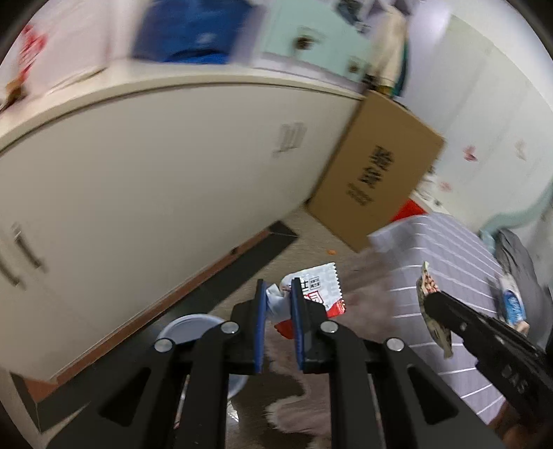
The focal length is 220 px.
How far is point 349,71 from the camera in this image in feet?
2.528

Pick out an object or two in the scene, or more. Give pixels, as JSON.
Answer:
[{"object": "pale bin", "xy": [185, 328]}]

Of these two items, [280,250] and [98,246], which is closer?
[98,246]

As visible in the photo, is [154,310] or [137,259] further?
[154,310]

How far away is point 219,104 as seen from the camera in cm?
36.8

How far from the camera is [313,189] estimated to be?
1249 mm

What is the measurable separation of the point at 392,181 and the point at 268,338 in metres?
0.906

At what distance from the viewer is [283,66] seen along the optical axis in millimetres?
535

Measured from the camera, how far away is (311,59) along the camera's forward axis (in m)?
0.574

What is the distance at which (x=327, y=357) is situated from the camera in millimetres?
63

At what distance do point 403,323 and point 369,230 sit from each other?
105.0cm

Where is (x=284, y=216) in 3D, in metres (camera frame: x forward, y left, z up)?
(1.271, -0.049, 0.046)

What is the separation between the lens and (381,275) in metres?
0.246

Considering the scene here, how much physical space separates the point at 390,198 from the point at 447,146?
2.711 feet

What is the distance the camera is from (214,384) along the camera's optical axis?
4.7 centimetres

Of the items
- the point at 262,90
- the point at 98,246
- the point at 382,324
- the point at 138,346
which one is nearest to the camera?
the point at 382,324

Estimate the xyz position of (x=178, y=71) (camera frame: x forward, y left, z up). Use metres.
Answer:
(0.280, 0.170, 0.270)

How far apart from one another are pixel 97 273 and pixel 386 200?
47.11 inches
